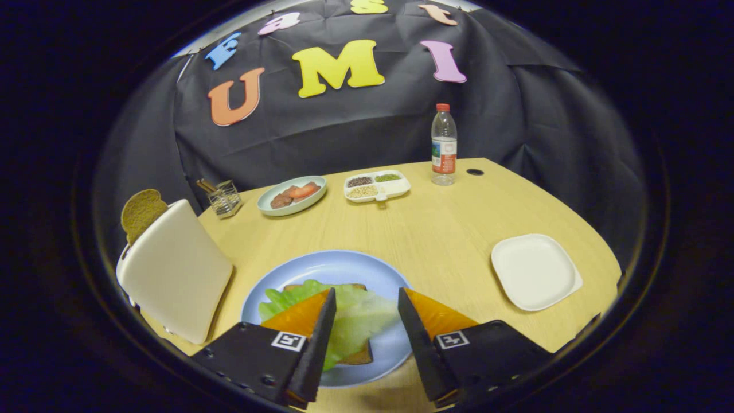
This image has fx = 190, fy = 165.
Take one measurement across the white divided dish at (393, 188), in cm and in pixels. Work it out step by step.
Physical size ≈ 16.6 cm
Edges: (344, 192), (408, 181)
Apparent size = sqrt((408 - 344)^2 + (192 - 181)^2) = 65 px
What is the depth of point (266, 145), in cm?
63.0
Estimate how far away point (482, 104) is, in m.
0.58
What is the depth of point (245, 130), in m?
0.57
